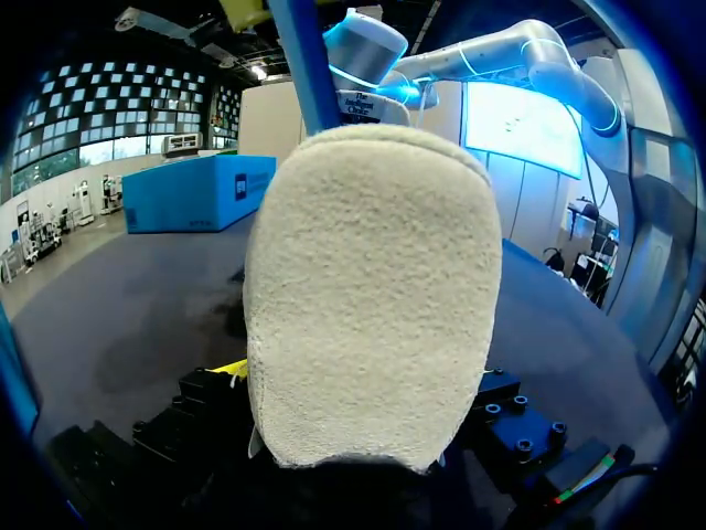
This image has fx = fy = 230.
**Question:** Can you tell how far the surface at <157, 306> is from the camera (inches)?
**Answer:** 6.6

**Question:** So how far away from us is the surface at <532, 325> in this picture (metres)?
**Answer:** 0.184

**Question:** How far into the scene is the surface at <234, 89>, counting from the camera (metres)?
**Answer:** 4.101

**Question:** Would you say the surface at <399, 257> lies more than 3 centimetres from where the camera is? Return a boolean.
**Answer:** true

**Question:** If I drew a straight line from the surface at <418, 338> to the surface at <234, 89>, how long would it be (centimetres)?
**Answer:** 688.7

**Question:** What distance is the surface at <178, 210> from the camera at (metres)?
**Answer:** 0.348

